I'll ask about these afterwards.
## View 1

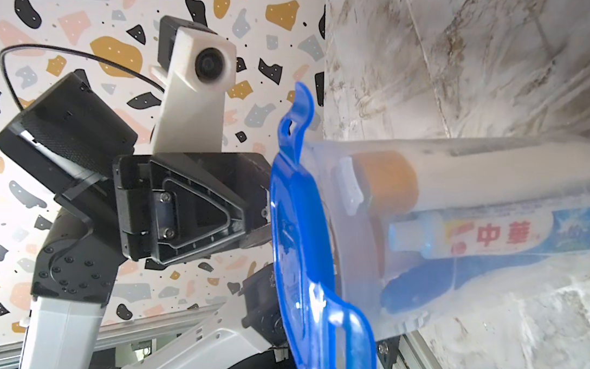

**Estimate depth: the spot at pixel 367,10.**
40.7 cm.

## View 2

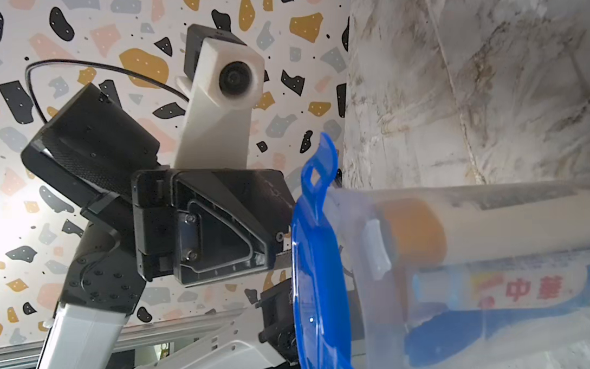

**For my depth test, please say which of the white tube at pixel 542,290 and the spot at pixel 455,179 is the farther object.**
The spot at pixel 455,179.

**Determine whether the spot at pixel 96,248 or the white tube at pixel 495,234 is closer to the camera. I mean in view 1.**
The white tube at pixel 495,234.

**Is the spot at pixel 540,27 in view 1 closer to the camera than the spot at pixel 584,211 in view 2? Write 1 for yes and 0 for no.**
0

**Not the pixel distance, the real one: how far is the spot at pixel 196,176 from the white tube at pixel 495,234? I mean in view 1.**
15.9 cm.

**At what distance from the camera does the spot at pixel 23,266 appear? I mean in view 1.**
71.1 cm.

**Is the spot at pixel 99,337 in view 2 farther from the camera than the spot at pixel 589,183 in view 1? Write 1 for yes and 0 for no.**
1

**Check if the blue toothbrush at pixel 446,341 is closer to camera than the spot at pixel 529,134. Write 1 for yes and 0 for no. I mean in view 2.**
1

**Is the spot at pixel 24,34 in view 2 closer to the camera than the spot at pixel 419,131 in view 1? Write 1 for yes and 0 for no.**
0

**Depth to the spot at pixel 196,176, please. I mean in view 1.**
21.8 cm.

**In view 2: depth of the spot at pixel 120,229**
30.4 cm.

